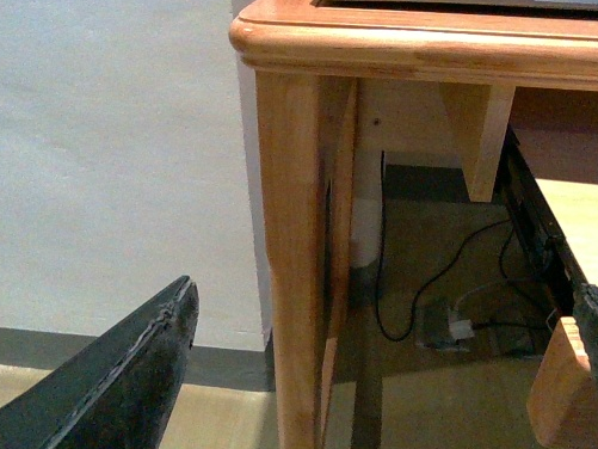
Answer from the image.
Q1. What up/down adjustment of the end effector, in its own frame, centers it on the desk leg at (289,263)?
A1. It's 143 millimetres down.

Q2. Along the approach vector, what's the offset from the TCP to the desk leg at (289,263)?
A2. That'd be 197 millimetres.

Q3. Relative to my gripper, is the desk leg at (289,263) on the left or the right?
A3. Left, I think.

